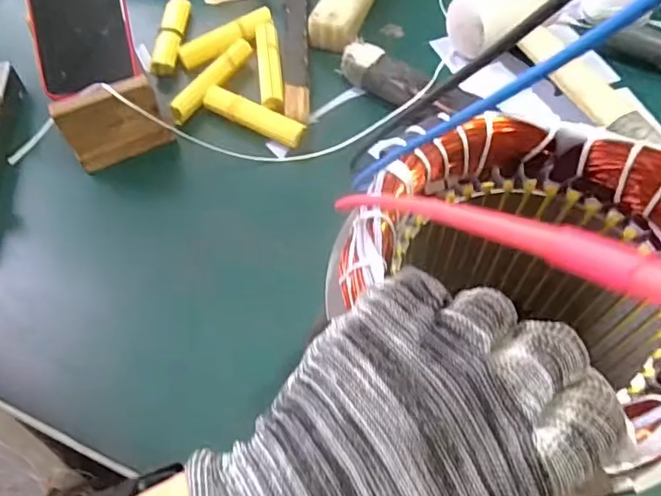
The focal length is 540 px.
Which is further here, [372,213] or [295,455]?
[372,213]

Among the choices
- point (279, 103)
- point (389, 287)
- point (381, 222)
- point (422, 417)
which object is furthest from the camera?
point (279, 103)

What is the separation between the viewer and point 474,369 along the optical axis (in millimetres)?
155

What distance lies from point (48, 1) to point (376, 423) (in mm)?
476

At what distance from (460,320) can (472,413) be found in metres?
0.03

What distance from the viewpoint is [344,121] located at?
0.48 meters

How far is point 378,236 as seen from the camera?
0.20 meters

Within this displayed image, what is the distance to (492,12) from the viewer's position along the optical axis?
47.6cm

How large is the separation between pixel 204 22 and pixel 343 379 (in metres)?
0.50

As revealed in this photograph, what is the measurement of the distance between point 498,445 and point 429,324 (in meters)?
0.04

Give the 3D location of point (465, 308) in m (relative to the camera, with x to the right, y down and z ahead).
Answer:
(0.040, 0.019, 0.167)

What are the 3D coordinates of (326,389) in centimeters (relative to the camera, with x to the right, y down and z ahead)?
(-0.2, 4.5, 16.8)

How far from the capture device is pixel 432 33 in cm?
53.0

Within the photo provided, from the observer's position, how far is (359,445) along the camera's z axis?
158mm

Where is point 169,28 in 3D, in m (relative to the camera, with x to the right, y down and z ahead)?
(-0.160, -0.213, 0.528)

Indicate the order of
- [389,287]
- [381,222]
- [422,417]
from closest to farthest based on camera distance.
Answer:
1. [422,417]
2. [389,287]
3. [381,222]

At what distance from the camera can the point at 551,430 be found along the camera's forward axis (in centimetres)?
14.8

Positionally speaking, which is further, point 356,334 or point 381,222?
point 381,222

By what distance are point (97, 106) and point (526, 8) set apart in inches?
14.18

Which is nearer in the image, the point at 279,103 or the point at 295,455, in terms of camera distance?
the point at 295,455

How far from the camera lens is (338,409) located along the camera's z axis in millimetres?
164

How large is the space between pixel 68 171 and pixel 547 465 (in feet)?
1.65

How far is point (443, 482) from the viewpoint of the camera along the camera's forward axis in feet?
0.48
